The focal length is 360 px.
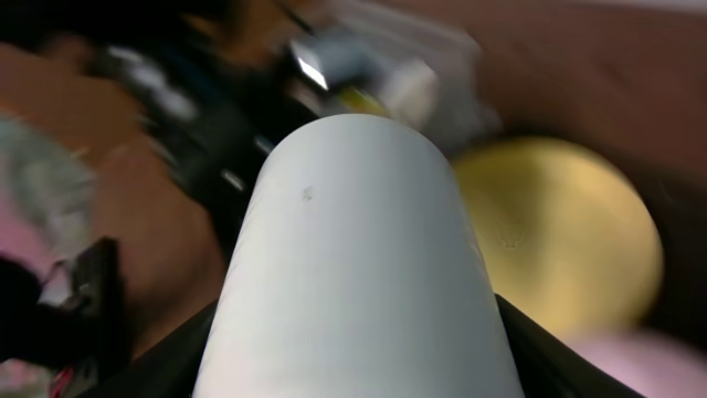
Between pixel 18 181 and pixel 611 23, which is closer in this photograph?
pixel 611 23

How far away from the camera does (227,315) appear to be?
0.070 meters

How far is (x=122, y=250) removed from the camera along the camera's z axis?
22.17 inches

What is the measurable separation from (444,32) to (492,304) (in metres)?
0.492

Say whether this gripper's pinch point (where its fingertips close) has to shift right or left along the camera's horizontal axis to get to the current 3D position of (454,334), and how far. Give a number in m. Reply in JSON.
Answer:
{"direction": "right", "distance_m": 0.018}

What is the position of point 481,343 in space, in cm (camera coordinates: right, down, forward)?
(2.3, 2.6, 6.3)

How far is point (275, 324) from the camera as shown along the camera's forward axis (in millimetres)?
61

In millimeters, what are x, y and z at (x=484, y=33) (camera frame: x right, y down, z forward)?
(170, -207, 451)

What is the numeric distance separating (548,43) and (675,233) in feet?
0.809

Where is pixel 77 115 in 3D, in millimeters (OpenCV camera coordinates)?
(-716, -215, 934)

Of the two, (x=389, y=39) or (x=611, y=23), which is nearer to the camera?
(x=611, y=23)

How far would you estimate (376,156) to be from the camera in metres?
0.087

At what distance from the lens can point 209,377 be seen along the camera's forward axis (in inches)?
2.45

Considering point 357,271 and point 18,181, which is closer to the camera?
point 357,271

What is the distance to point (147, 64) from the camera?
8.06 inches

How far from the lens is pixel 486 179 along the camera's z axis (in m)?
0.319

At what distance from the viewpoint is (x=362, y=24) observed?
0.613 m

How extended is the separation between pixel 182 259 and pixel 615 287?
46.6cm

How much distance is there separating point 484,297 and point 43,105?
46.34 inches

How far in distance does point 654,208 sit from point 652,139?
0.064 metres

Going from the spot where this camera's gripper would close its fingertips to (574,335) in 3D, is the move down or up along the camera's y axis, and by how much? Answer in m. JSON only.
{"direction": "down", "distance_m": 0.053}

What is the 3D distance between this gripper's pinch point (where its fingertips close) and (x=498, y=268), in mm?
217

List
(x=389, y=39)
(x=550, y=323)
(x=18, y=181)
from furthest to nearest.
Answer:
(x=18, y=181)
(x=389, y=39)
(x=550, y=323)

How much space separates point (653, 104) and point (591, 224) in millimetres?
128

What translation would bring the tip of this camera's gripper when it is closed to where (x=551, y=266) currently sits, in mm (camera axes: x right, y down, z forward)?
(147, 16, 164)

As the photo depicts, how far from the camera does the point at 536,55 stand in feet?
1.275

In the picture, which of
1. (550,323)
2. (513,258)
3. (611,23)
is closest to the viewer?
(550,323)
